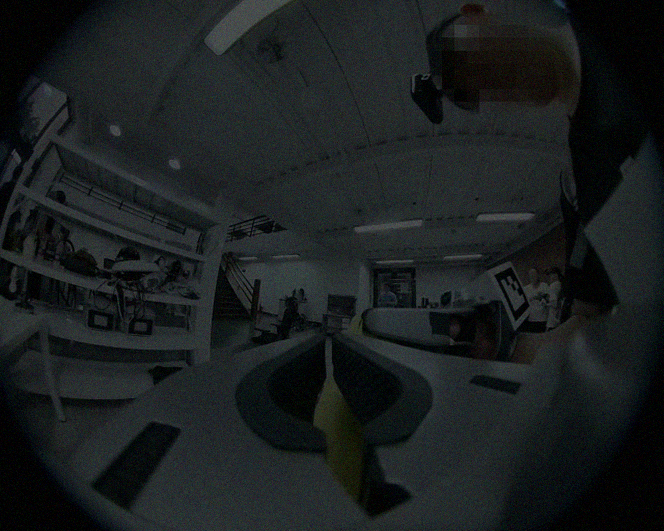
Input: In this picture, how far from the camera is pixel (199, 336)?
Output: 1.46 metres
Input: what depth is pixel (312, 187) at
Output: 2.38 metres
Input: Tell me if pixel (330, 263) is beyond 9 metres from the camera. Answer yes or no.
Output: no
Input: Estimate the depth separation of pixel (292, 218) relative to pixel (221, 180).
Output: 1.47 metres
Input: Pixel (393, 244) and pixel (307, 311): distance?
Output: 3.46 metres
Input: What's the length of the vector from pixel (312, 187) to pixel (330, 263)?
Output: 3.00 metres
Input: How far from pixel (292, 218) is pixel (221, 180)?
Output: 1.65 metres
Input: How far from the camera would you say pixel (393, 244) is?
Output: 4.57 metres
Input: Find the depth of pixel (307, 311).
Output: 4.93 metres
